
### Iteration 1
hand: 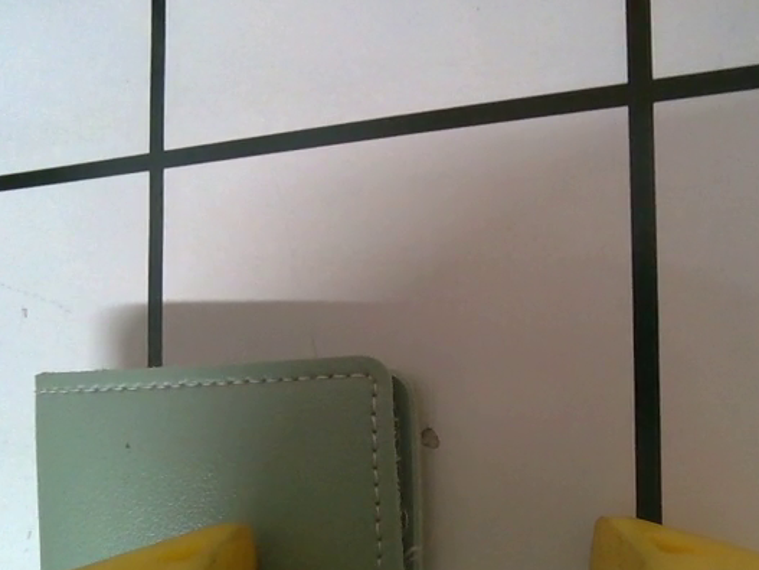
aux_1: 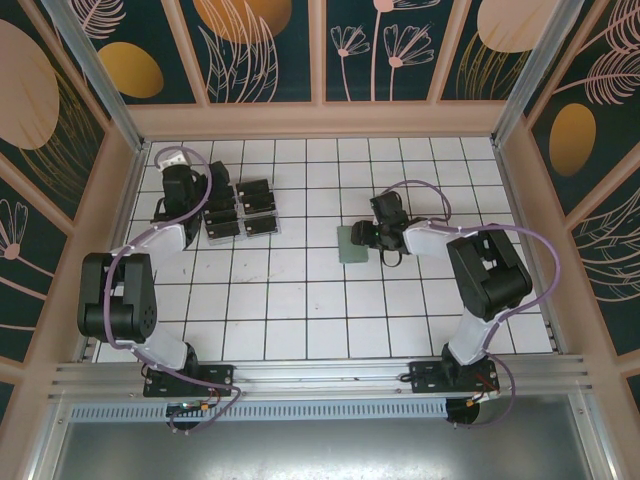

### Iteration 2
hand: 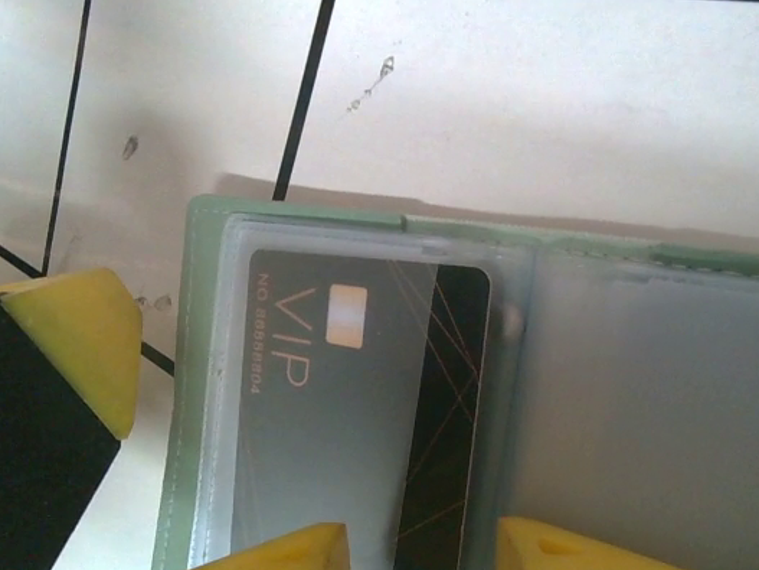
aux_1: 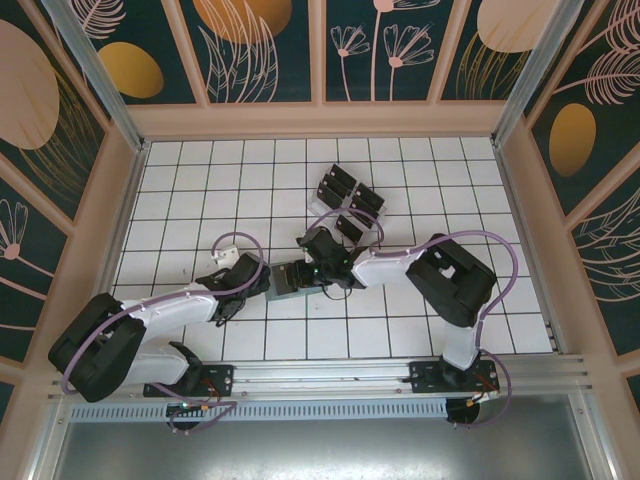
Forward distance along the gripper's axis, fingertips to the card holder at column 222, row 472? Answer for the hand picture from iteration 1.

Roughly 8 mm.

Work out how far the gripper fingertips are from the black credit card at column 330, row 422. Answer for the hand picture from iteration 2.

Roughly 32 mm.

